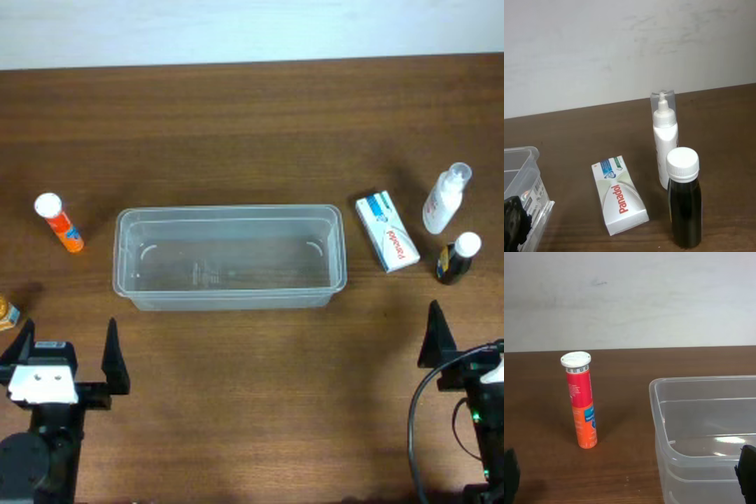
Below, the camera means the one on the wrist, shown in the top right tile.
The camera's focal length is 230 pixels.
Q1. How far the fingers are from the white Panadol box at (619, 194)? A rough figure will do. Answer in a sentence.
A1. It measures 212 millimeters.

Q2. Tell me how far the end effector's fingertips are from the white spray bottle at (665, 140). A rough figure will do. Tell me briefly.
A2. Looks like 187 millimeters.

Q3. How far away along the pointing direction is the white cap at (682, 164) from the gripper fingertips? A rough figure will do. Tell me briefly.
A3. Looks like 98 millimeters.

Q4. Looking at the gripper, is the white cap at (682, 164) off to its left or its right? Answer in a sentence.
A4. For the white cap at (682, 164), it's right.

